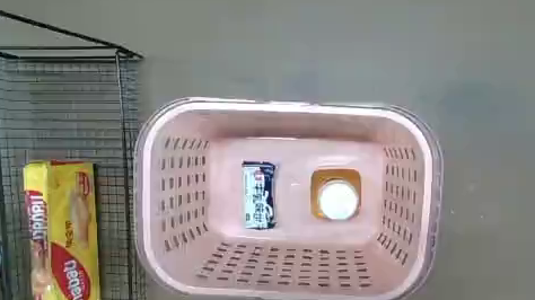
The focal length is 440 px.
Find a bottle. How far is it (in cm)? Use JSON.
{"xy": [336, 199], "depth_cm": 43.1}
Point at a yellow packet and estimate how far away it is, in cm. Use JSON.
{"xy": [61, 239], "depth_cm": 54.2}
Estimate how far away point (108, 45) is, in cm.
53.8
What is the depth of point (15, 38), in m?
0.586
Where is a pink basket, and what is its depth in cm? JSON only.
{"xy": [278, 109], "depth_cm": 42.0}
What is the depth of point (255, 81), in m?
0.580
